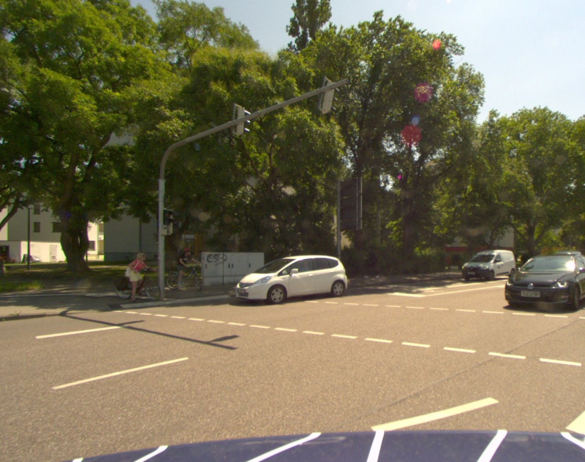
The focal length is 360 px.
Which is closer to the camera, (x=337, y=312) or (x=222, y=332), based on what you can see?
(x=222, y=332)

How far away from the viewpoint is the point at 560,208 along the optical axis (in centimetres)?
4415

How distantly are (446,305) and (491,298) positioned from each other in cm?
245

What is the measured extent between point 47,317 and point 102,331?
319 cm

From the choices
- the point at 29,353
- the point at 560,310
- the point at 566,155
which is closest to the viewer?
the point at 29,353

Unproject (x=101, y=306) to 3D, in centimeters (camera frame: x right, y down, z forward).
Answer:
(-578, 246, 1327)

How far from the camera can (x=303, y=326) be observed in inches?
326

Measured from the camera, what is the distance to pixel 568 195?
130 ft

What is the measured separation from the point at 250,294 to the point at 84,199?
58.5 ft

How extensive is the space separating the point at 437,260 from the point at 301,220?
12198 mm

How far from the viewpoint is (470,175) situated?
1138 inches

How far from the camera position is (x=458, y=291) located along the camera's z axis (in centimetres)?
1363

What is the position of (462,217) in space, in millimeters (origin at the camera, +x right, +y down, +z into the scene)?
(14895, -1245, 29144)

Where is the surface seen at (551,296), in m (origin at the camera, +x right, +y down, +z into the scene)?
(6.73, 1.68, 8.04)

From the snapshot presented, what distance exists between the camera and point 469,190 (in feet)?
103

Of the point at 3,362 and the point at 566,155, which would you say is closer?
the point at 3,362

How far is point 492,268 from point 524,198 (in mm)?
17083

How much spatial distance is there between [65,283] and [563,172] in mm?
41847

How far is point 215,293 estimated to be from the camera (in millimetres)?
15519

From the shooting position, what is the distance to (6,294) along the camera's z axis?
17.2 m

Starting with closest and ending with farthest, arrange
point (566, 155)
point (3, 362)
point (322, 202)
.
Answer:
point (3, 362) < point (322, 202) < point (566, 155)

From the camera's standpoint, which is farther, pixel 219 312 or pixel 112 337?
pixel 219 312

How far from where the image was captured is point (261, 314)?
10485 millimetres
